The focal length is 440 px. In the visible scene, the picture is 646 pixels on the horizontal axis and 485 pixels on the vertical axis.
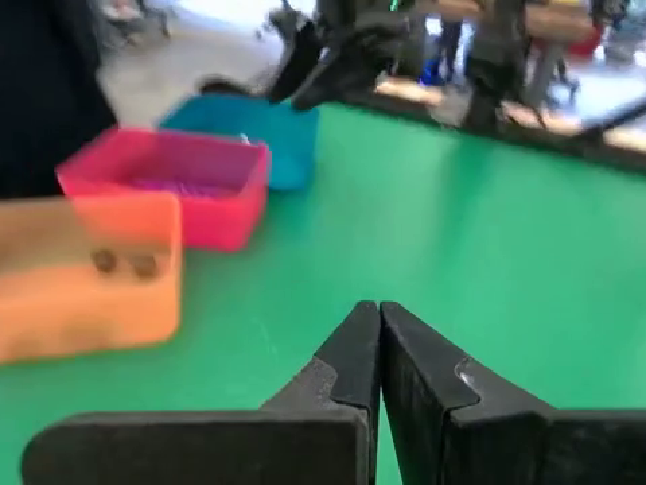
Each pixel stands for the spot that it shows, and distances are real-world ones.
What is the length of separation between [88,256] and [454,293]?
0.354 meters

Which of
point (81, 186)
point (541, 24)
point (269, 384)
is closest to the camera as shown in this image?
point (269, 384)

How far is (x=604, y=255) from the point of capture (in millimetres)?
481

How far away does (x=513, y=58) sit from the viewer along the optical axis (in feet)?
2.015

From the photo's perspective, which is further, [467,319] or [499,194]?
[499,194]

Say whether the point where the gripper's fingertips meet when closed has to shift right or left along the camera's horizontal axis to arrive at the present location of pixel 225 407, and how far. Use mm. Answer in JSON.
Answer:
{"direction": "left", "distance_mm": 84}

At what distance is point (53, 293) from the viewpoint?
15.68 inches

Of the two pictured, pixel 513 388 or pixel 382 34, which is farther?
pixel 382 34

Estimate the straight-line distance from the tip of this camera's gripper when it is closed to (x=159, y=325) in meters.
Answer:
0.277

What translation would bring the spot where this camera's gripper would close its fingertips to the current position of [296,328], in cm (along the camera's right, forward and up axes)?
(-3.6, 27.0, -5.5)

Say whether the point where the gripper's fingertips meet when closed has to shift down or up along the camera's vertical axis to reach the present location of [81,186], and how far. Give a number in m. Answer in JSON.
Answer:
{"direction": "up", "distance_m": 0.073}

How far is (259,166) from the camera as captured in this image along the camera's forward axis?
46.9cm

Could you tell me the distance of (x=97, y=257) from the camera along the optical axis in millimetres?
412

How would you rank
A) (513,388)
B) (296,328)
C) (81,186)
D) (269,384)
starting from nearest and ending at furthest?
(513,388), (269,384), (296,328), (81,186)

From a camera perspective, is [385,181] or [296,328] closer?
[296,328]

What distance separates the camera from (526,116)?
0.740m

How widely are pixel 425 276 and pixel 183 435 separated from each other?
0.420 meters

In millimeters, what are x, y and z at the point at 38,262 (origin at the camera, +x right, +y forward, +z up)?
(-266, 413, -18)

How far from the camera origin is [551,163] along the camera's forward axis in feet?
2.166

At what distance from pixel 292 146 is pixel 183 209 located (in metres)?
0.241

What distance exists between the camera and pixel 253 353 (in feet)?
1.164

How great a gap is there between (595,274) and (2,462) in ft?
1.756

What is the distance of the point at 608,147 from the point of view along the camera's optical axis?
0.669m

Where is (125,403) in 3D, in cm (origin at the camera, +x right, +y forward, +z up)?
(-14.2, 31.6, -11.6)

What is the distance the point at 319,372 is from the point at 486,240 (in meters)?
0.464

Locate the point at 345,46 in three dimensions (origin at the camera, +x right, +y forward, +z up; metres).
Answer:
(0.019, 0.368, 0.166)
